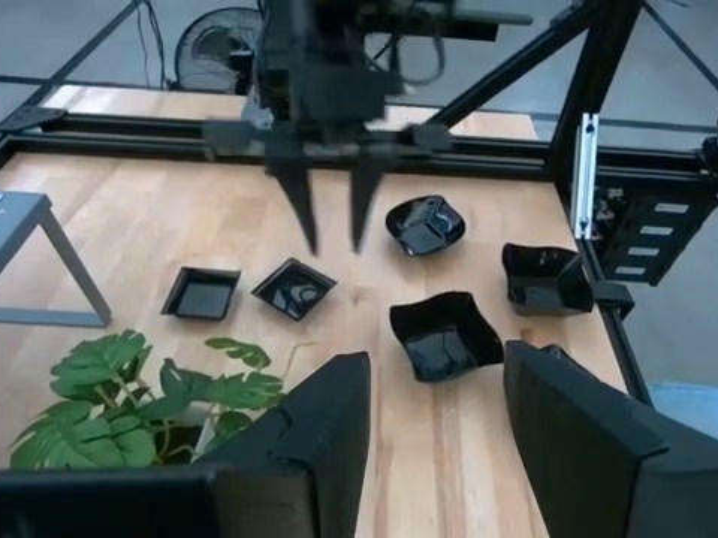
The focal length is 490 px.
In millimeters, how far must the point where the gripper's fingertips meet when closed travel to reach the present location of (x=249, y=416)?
248

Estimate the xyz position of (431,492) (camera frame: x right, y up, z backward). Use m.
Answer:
(0.056, -0.173, -0.369)

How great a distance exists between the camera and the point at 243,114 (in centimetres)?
71.1

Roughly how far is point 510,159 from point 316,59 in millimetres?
435

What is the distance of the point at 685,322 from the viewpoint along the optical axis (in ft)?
5.046

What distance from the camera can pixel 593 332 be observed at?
1.564 feet

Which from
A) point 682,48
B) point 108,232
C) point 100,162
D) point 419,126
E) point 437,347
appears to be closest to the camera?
point 419,126

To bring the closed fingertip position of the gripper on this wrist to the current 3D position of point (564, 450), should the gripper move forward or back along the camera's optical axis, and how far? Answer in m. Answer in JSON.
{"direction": "back", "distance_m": 0.034}

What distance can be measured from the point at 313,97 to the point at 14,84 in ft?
9.234

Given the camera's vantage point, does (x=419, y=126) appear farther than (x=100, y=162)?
No

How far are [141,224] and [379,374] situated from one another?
1.093 ft

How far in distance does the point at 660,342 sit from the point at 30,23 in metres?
3.622

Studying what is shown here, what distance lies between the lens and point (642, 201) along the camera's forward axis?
0.650m

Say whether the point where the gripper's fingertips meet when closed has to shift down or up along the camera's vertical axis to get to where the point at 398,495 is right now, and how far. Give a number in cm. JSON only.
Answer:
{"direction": "down", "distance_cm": 15.4}

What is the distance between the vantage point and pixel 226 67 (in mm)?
1817

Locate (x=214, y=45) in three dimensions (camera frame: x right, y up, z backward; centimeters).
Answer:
(-52.2, 81.3, -179.2)

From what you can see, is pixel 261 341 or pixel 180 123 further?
pixel 180 123

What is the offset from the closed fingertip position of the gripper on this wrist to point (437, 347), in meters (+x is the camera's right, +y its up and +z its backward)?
(0.057, -0.053, -0.337)

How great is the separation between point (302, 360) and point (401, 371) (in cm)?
9.2

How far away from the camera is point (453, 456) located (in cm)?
38.9

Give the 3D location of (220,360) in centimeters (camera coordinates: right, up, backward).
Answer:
(-12.5, -8.4, -44.9)

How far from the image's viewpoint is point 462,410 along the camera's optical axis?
41.8cm

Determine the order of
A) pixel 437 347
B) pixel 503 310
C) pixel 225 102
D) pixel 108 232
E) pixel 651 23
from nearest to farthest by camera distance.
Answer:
pixel 437 347 → pixel 503 310 → pixel 108 232 → pixel 225 102 → pixel 651 23

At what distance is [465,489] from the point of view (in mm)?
371

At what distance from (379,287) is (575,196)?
0.279m

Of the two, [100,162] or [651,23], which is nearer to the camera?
[100,162]

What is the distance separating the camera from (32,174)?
2.064 feet
